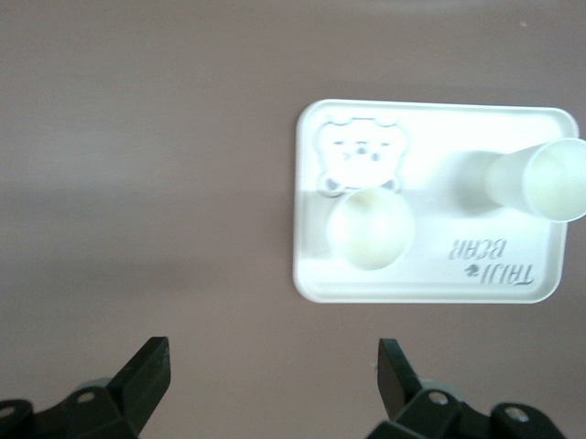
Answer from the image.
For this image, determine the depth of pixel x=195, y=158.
about 15.1 inches
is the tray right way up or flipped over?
It's right way up, with its printed face showing.
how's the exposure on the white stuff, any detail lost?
The white areas are bright and a bit washed out, so the cup edges are soft against the tray.
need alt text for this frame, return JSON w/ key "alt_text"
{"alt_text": "Two pale cups on a white tray with a cartoon bear face and upside-down lettering, on a brownish-grey surface, with black gripper fingers at the bottom edge."}
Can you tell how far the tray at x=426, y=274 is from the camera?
about 16.1 inches
